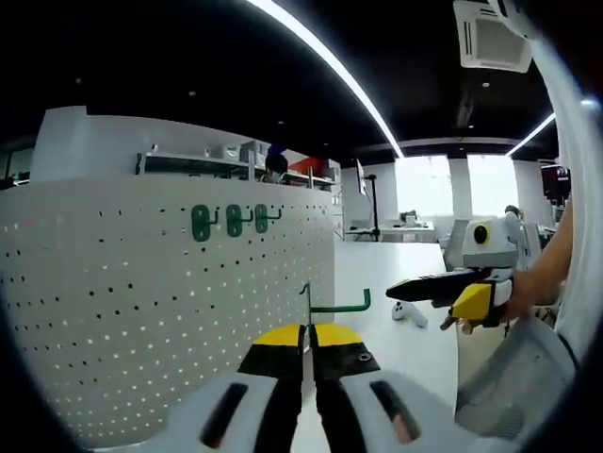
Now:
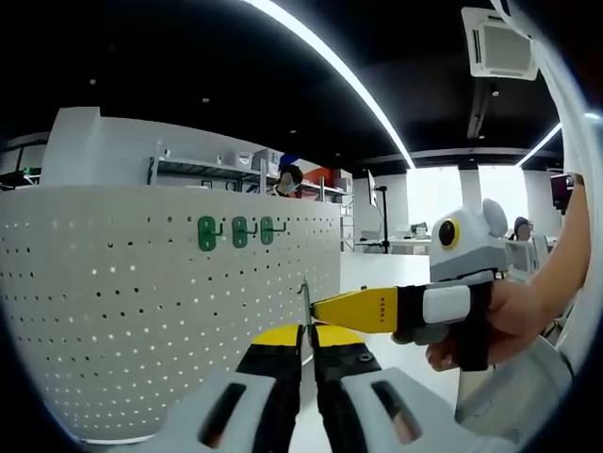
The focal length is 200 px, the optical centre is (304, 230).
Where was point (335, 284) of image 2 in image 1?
[330, 272]
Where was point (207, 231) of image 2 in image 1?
[201, 221]
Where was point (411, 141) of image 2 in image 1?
[399, 130]
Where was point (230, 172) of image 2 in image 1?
[218, 164]
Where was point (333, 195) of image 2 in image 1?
[321, 185]
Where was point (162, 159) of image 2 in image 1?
[150, 154]
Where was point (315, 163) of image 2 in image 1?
[302, 154]
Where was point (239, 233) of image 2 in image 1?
[234, 222]
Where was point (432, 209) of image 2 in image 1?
[421, 198]
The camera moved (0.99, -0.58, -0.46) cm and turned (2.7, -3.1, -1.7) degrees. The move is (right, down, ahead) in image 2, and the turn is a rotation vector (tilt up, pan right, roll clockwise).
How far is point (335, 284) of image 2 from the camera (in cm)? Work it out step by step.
In image 1: (330, 272)
Lens distortion: small
Corrected for the turn = (330, 272) rotated by (-2.7, 3.1, 1.7) degrees = (340, 283)
Parallax in x = 340 - 335 = 5 px, too small to triangulate
Depth by eye ~ 49.3 cm
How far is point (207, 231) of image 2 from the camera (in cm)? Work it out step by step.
In image 1: (201, 221)
Lens distortion: too large to triangulate
Depth by eye ~ 23.5 cm
